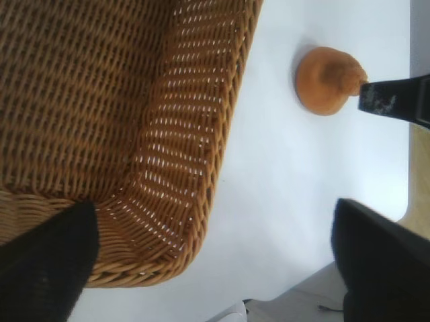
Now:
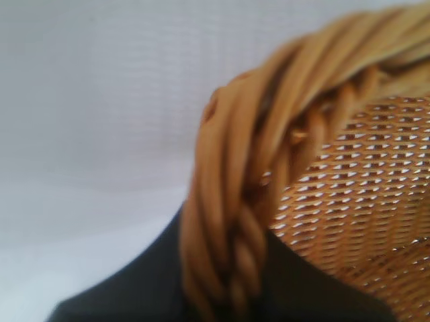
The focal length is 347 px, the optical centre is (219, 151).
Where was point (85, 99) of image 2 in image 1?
out of view
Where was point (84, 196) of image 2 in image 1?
out of view
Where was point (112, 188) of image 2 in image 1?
out of view
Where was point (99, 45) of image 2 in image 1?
out of view
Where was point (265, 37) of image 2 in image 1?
out of view
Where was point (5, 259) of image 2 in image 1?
out of view
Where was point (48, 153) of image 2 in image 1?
out of view
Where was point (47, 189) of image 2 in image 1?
out of view
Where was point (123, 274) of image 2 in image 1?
on the gripper
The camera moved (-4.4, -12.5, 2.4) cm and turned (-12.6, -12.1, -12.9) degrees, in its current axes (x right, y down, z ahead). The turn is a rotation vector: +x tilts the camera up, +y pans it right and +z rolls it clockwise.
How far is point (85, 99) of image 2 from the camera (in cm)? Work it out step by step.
Match in image 1: out of view, so can't triangulate
Depth ≈ 20.1 cm
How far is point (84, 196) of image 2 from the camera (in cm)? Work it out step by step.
Match in image 1: out of view, so can't triangulate
Depth ≈ 22.1 cm
